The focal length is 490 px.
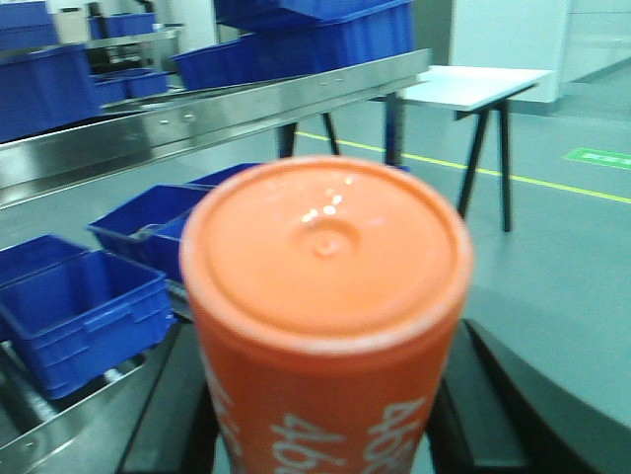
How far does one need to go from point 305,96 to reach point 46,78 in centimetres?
51.2

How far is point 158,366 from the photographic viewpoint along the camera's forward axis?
9.4 cm

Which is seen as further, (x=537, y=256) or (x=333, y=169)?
(x=537, y=256)

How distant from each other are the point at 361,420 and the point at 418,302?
0.069ft

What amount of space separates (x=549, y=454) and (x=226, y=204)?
0.064 meters

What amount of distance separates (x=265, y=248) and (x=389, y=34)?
1.259 metres

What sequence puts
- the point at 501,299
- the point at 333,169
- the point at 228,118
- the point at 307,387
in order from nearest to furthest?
the point at 307,387 → the point at 333,169 → the point at 228,118 → the point at 501,299

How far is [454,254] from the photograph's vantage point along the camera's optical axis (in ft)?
0.259

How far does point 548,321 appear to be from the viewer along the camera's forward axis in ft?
6.724

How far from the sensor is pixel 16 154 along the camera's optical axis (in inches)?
30.91

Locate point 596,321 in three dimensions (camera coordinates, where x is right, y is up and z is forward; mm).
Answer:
(1175, -417, 2020)

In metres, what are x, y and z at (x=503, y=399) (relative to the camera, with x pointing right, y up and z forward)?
(0.033, -0.031, 0.085)

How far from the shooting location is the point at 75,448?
7.5cm

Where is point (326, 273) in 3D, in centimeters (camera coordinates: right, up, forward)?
(0.2, -0.8, 7.6)

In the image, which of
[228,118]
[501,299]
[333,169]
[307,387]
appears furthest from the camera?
[501,299]

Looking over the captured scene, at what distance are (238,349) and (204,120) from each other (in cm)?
90.5

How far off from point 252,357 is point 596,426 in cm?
5.1

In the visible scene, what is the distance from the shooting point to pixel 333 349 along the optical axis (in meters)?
0.067

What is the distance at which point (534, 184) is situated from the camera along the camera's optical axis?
3441mm

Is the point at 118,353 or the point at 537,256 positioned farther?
the point at 537,256

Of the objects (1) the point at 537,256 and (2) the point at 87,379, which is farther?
(1) the point at 537,256

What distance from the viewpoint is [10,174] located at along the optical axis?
2.547 feet

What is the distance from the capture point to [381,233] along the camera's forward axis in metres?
0.081
